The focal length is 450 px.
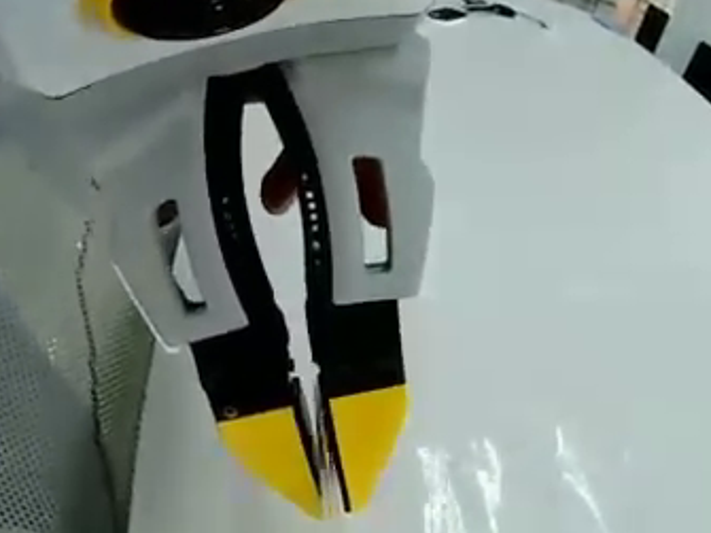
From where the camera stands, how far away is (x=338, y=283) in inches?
4.28

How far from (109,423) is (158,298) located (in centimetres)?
15.2

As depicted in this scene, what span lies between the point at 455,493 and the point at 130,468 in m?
0.166

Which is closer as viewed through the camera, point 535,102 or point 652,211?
point 652,211

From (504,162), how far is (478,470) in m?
0.292

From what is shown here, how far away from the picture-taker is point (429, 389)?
231 mm

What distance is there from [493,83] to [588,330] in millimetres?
386

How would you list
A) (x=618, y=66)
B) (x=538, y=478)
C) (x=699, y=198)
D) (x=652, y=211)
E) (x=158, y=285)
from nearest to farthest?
1. (x=158, y=285)
2. (x=538, y=478)
3. (x=652, y=211)
4. (x=699, y=198)
5. (x=618, y=66)

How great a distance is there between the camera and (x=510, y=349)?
0.256 metres

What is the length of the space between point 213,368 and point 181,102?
0.224 ft

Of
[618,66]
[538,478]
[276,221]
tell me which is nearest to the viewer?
[538,478]

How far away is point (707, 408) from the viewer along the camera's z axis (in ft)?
0.818

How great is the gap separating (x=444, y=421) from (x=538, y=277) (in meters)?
0.140

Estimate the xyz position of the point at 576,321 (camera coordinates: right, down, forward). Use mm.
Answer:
(152, 31, 280)

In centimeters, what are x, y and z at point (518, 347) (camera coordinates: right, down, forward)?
(10.1, 4.6, 25.9)

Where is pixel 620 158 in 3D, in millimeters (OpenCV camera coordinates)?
(323, -151, 474)

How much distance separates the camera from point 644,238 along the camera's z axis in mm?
367

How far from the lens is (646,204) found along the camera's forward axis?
16.22 inches

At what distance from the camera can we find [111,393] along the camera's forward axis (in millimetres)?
214

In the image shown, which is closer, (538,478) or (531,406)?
(538,478)

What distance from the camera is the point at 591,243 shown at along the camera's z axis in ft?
1.124

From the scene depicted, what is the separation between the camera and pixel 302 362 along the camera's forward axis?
23.3 centimetres

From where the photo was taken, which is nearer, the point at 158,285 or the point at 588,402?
the point at 158,285
